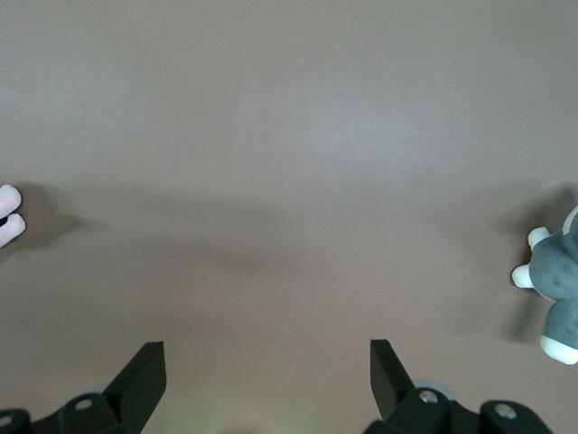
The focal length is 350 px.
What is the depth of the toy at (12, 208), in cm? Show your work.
Physical span ≈ 9.2 cm
Endpoints: (12, 186), (12, 239)
Span in pixels = 239 - 186 = 53 px
Distance = focal length · physical span / span in pixels = 350 · 9.2 / 53 = 60.8 cm
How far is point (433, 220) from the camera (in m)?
0.61
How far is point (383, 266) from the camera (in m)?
0.62
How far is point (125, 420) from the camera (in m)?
0.12
